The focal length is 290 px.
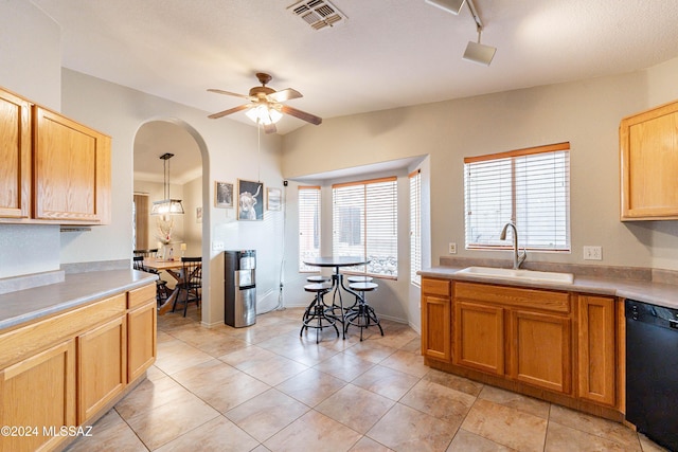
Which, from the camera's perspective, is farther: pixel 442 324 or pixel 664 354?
pixel 442 324

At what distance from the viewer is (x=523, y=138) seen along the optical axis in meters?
2.79

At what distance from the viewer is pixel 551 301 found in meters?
2.19

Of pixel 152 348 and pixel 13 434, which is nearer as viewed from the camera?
pixel 13 434

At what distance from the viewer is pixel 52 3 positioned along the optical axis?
200 cm

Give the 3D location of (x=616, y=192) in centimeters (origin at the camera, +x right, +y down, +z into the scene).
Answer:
(230, -28, 243)

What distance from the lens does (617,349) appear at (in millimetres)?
1976

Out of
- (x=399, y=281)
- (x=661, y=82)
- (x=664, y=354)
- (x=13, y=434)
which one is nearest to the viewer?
(x=13, y=434)

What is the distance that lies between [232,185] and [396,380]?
327cm

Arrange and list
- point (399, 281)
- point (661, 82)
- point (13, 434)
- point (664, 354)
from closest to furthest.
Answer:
point (13, 434) → point (664, 354) → point (661, 82) → point (399, 281)

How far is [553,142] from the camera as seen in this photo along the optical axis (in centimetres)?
266

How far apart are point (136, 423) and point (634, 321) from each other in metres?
3.35

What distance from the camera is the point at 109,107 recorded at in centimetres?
301

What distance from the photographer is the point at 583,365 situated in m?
2.07

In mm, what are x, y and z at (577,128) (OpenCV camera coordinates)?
(2103, -858, 2570)

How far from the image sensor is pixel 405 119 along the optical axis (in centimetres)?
350

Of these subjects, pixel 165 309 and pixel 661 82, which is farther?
pixel 165 309

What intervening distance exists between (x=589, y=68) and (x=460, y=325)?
7.86 ft

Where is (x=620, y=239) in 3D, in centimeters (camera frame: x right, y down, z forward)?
(233, 11, 241)

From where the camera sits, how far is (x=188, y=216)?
7004 millimetres

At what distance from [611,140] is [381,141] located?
86.0 inches

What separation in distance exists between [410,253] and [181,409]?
3.01 m

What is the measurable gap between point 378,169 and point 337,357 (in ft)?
8.26
